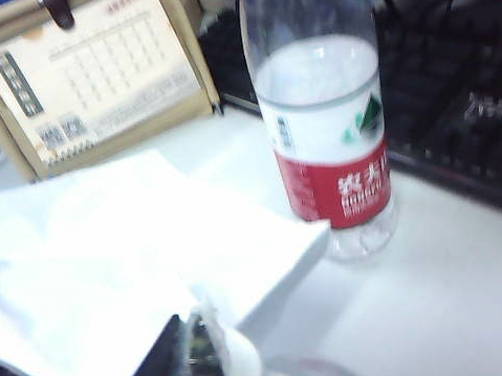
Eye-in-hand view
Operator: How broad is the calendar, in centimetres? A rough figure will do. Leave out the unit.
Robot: 10
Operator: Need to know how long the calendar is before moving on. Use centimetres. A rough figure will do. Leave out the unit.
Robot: 16
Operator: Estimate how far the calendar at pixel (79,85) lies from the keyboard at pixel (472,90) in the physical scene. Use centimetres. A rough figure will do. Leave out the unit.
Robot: 32
